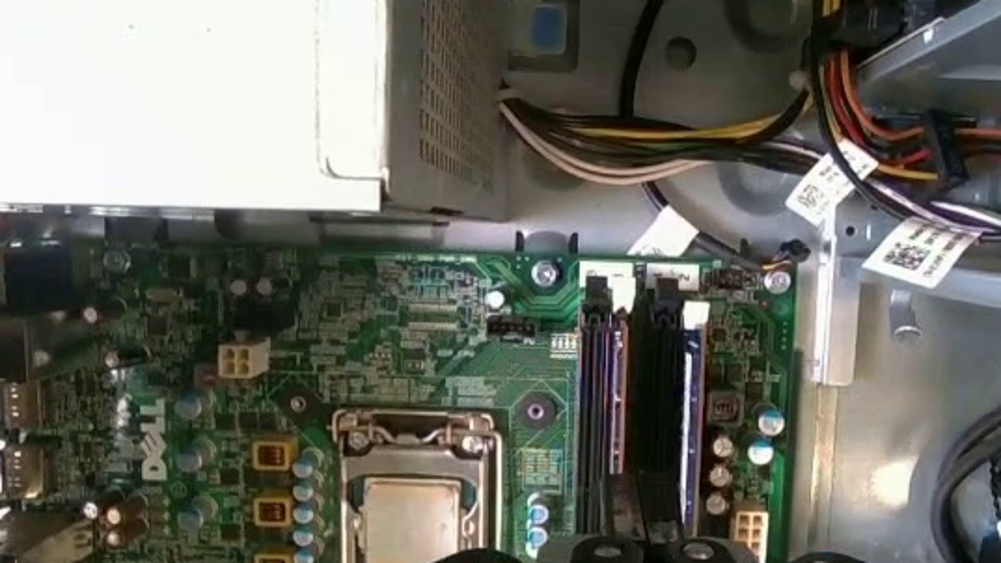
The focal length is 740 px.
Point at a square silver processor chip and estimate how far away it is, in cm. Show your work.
Location: (412, 515)
Endpoints: (362, 528), (459, 528)
Apparent span = 459 − 362 = 97 px
Actual span ≈ 3.1 cm
Distance from the camera = focal length × actual span ÷ apparent span = 740 × 3.1 ÷ 97 = 23.6 cm
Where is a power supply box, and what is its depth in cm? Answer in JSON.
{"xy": [230, 27], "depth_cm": 8.2}
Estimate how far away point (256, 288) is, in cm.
22.7
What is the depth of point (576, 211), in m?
0.235
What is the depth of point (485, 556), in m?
0.118
